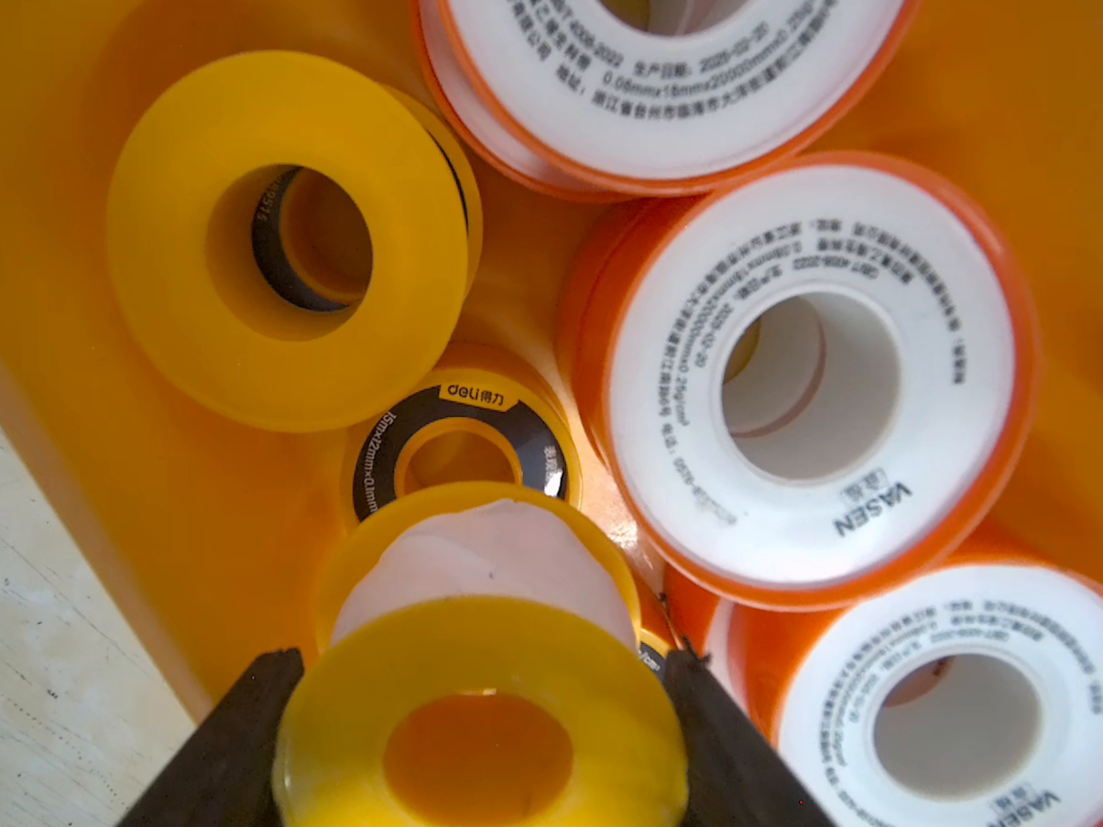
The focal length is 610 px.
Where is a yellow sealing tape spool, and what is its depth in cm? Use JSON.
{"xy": [292, 370], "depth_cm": 10.4}
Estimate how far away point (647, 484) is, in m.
0.101
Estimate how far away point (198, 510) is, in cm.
10.5
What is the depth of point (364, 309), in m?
0.102
